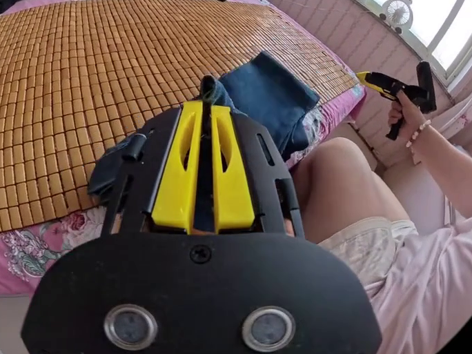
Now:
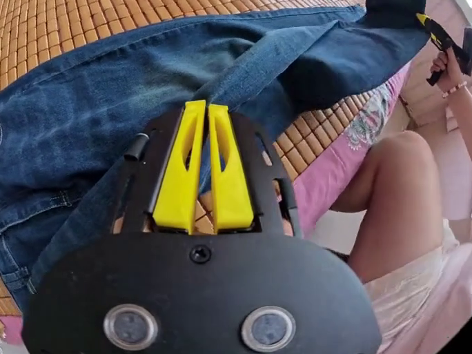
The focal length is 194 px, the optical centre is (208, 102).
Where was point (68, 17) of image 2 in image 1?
[92, 43]
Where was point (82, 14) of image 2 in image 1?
[101, 43]
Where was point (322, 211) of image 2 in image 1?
hidden
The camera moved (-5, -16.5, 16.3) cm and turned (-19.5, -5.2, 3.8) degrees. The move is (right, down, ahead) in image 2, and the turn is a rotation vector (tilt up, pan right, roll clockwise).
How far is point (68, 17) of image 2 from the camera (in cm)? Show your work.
Match in image 1: (92, 43)
Lens distortion: too large to triangulate
Estimated depth ~ 33.1 cm
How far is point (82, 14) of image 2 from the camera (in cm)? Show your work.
Match in image 1: (101, 43)
Lens distortion: too large to triangulate
Estimated depth ~ 33.9 cm
